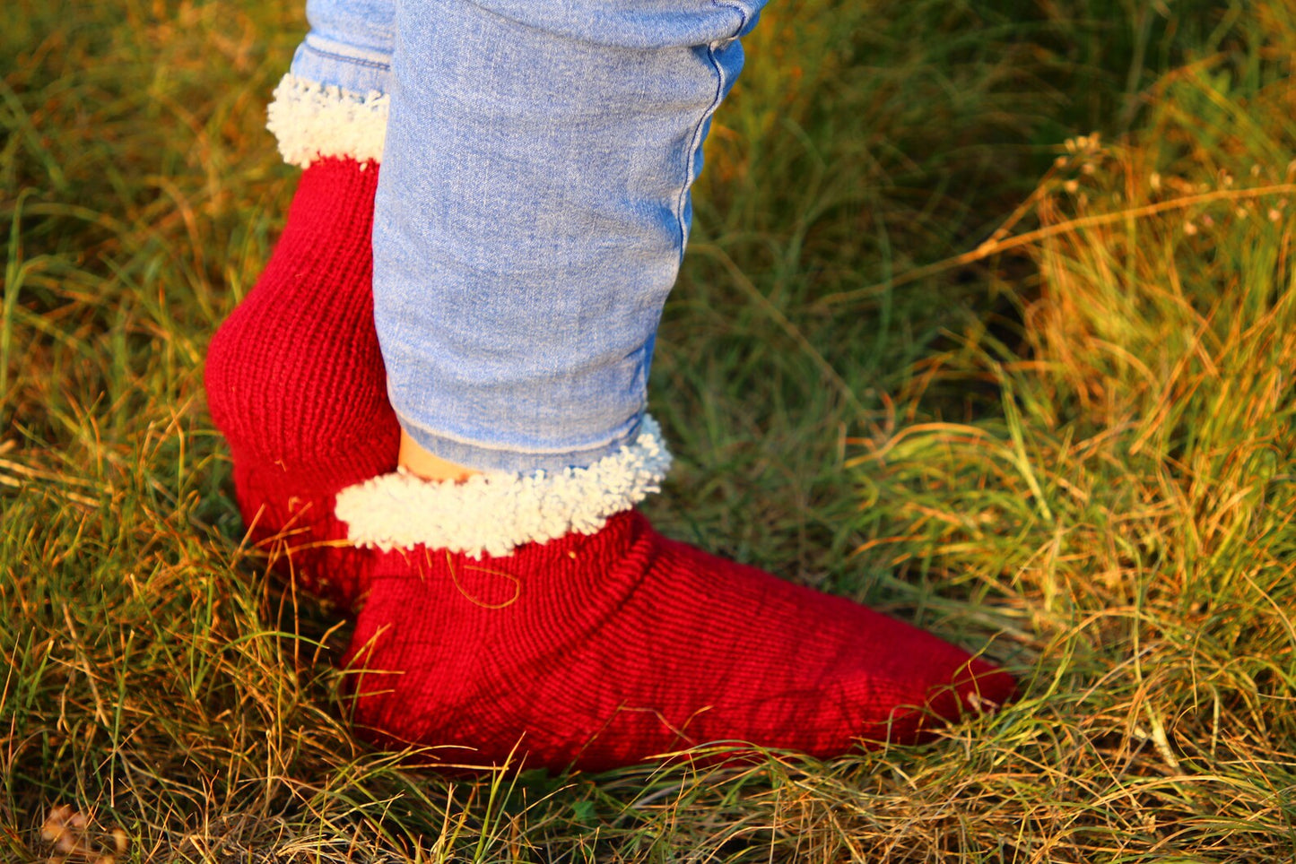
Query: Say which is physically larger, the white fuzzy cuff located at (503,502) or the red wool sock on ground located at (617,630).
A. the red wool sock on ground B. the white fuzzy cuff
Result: A.
